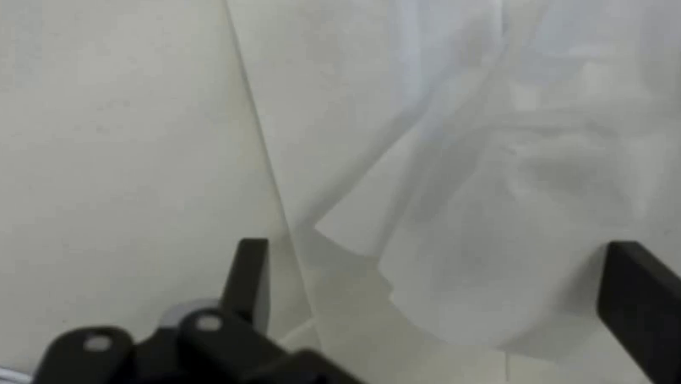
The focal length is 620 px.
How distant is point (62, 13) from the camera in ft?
0.567

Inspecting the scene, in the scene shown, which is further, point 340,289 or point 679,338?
point 340,289

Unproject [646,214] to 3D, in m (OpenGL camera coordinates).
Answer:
(0.079, -0.006, -0.164)

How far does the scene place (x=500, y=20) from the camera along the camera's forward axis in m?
0.203

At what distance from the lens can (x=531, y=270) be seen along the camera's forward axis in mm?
170

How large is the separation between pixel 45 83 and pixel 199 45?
47 mm

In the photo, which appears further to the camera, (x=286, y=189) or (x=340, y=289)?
(x=340, y=289)

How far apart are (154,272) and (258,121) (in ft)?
0.244

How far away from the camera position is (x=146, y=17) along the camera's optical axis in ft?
0.584

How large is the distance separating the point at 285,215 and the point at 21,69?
99 millimetres

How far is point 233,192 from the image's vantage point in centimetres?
21.9

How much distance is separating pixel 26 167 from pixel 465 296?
143 millimetres

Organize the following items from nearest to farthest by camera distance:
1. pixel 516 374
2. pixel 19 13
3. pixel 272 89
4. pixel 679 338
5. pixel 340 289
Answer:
1. pixel 679 338
2. pixel 19 13
3. pixel 272 89
4. pixel 340 289
5. pixel 516 374

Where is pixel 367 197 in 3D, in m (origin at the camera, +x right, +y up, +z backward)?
(0.010, -0.002, -0.232)

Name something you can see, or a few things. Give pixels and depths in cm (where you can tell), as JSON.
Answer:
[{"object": "flat napkin", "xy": [313, 29], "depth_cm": 19.1}, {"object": "crumpled napkin", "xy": [583, 131]}]

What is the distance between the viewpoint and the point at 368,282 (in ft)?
0.849

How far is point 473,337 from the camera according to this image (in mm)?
177

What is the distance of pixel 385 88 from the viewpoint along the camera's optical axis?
0.681 feet
